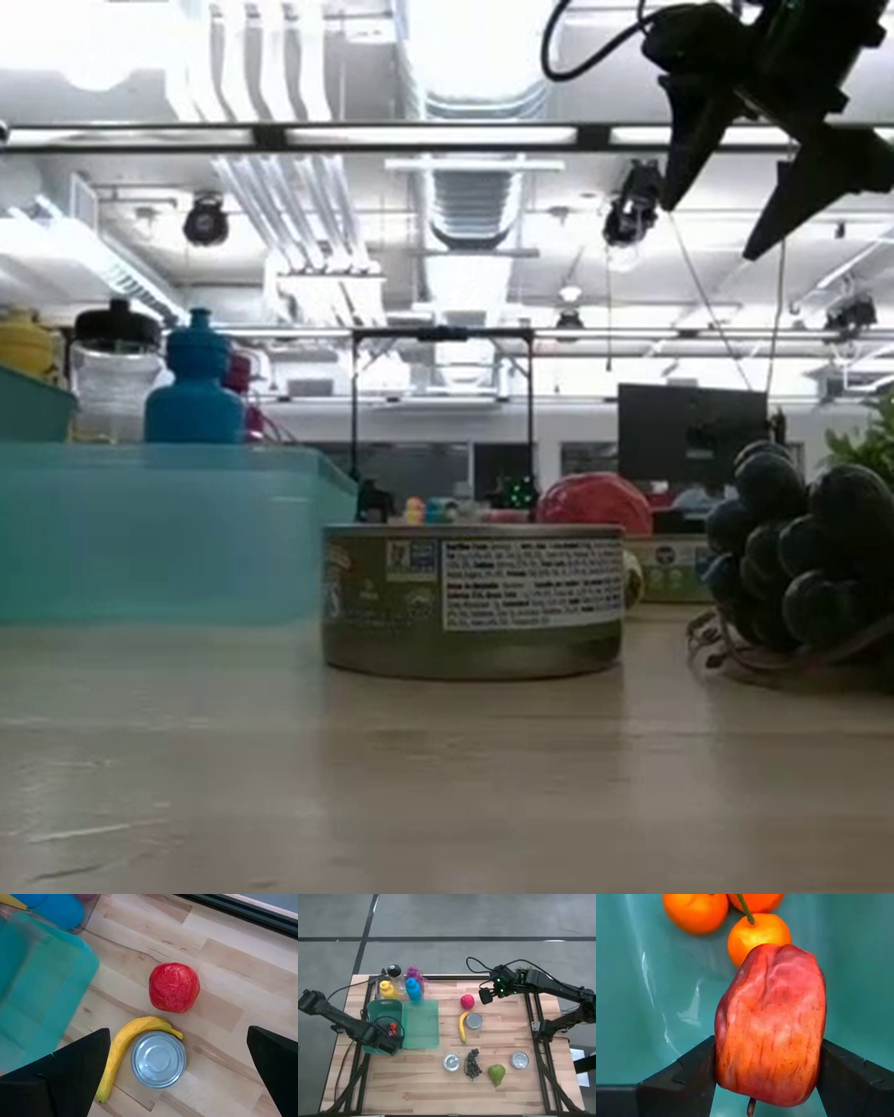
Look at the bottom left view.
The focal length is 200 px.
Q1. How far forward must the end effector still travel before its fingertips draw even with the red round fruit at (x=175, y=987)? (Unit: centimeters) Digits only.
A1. 17.3

